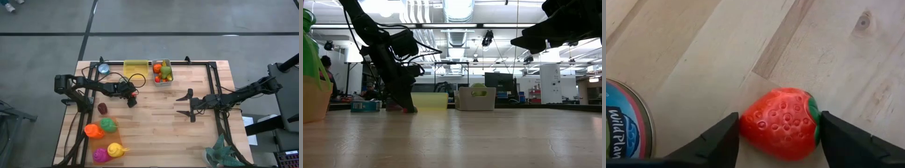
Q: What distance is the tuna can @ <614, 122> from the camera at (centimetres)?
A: 9.0 centimetres.
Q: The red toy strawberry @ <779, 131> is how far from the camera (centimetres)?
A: 9.3 centimetres.
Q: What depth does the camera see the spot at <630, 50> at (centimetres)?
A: 12.4 centimetres.
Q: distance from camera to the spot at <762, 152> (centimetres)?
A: 11.0 centimetres.
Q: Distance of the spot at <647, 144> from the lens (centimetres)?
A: 10.8 centimetres.
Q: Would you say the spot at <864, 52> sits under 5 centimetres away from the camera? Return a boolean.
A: False
